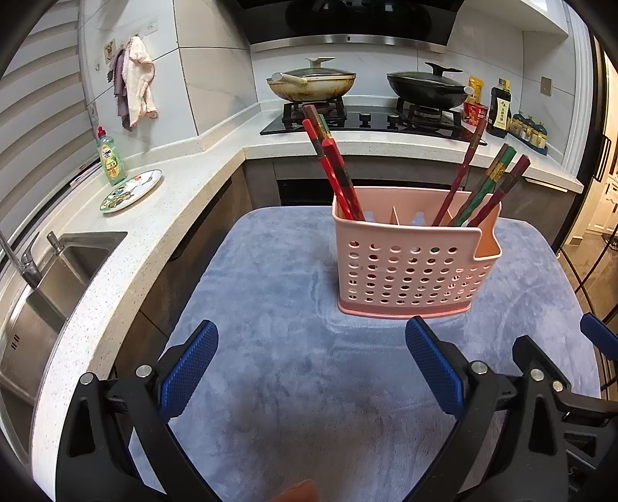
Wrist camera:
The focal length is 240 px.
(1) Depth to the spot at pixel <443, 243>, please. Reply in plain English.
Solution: The spot at pixel <443, 243> is at a depth of 18.6 cm.
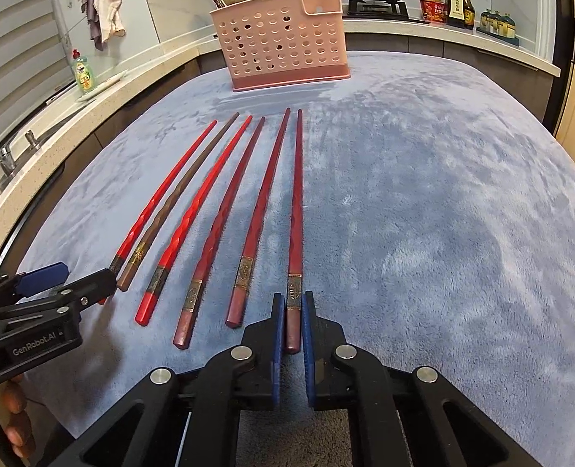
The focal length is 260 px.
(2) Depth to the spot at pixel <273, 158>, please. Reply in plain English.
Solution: The spot at pixel <273, 158> is at a depth of 20.8 cm.
